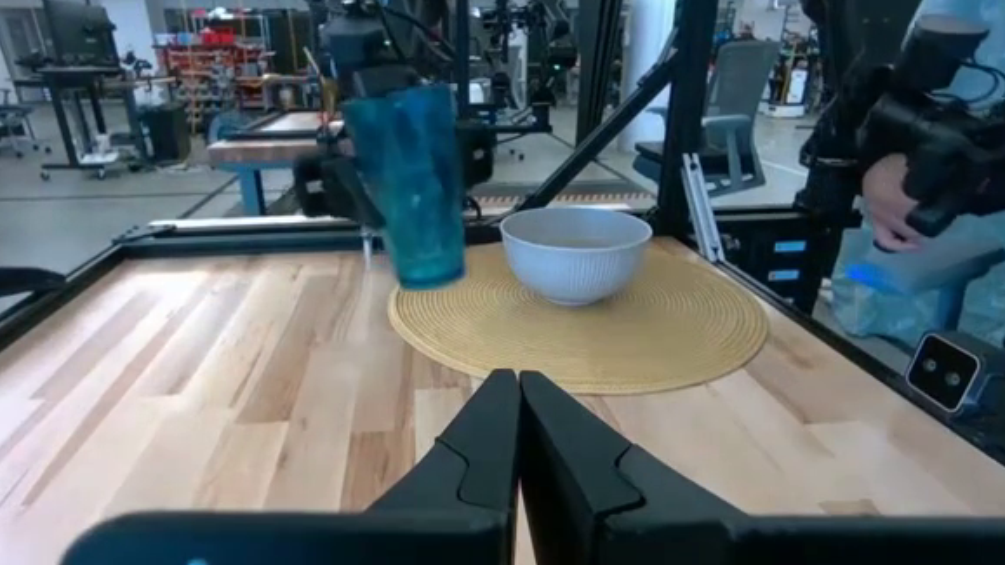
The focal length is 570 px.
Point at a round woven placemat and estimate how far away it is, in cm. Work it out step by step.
Pixel: (675, 331)
Edge pixels: (389, 316), (765, 324)
Span in pixels = √((765 - 389)² + (324 - 316)²) = 376 px
Physical span ≈ 36.2 cm
Distance from the camera = focal length × physical span / span in pixels = 570 × 36.2 / 376 = 54.9 cm
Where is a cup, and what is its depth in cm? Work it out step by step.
Pixel: (402, 122)
Edge pixels: (395, 93), (434, 285)
Span in pixels = √((434 - 395)² + (285 - 93)²) = 196 px
Physical span ≈ 15.6 cm
Distance from the camera = focal length × physical span / span in pixels = 570 × 15.6 / 196 = 45.4 cm
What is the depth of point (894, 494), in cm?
33.2
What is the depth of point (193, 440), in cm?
38.8
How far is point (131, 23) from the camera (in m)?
4.138
